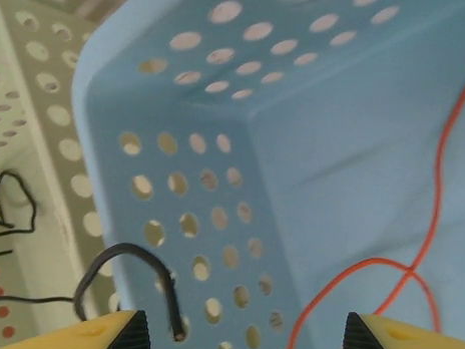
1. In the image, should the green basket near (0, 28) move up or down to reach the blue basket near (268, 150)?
down
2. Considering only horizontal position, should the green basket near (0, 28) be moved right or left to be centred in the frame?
right
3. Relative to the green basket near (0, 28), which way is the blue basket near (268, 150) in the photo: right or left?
right
